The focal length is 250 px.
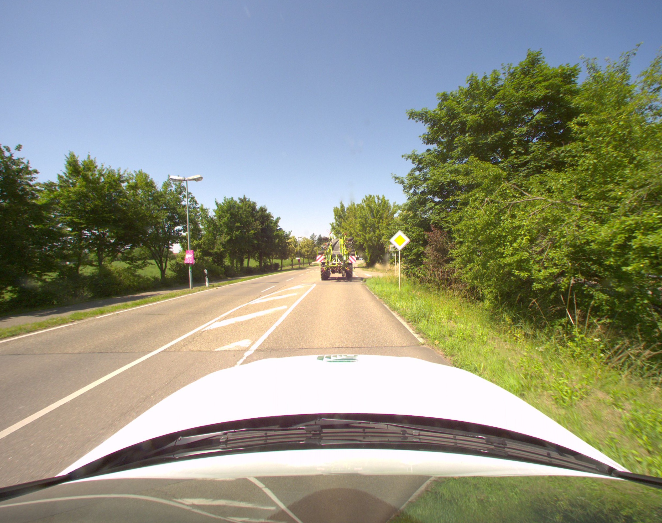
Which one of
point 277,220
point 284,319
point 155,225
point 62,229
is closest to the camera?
point 284,319

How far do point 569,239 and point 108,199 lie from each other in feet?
75.3

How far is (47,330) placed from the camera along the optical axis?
603 centimetres

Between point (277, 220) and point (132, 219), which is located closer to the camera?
point (132, 219)

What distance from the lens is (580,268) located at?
4344mm

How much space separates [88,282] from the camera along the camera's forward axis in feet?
45.2

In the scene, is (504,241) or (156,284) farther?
(156,284)

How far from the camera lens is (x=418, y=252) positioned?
1172 cm

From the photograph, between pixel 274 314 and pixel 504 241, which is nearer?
pixel 504 241

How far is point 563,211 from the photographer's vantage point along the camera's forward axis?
4019 millimetres

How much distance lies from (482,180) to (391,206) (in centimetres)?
4272

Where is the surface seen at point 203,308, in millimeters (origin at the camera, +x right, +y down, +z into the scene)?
(-4118, 1504, 8313)

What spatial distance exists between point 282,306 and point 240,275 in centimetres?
2751

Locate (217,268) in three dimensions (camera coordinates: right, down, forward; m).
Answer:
(-11.90, 0.72, 26.70)

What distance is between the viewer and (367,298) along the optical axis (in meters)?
9.78

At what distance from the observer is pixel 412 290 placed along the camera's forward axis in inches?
405

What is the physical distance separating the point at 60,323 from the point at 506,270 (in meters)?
10.3

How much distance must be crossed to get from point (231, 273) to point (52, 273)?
1848cm

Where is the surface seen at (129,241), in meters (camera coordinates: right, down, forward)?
(-13.34, -1.32, 17.00)

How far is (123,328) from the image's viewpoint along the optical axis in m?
6.11

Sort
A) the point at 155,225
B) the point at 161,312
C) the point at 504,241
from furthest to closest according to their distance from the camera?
the point at 155,225 > the point at 161,312 > the point at 504,241

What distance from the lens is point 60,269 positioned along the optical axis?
13857mm

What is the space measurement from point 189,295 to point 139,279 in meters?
8.07
